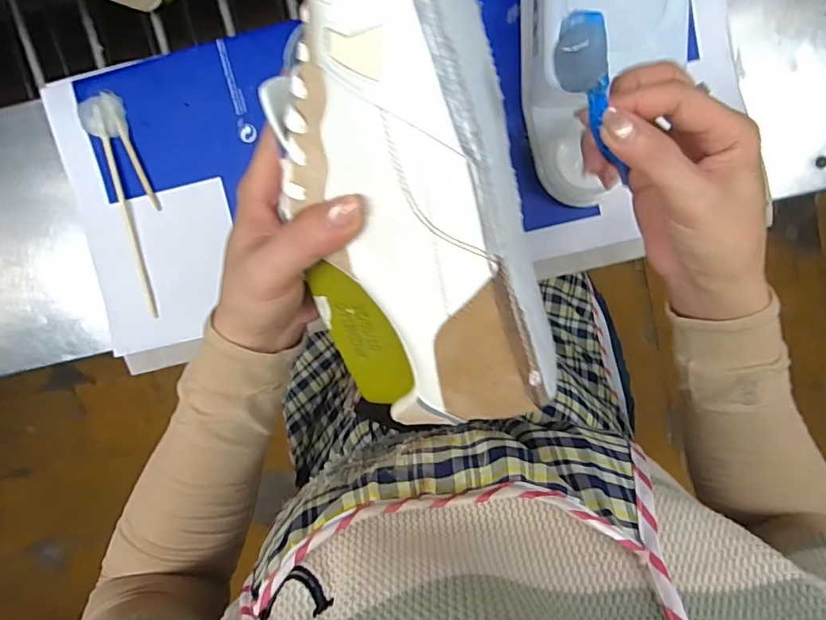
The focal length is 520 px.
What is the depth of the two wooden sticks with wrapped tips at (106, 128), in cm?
46.1
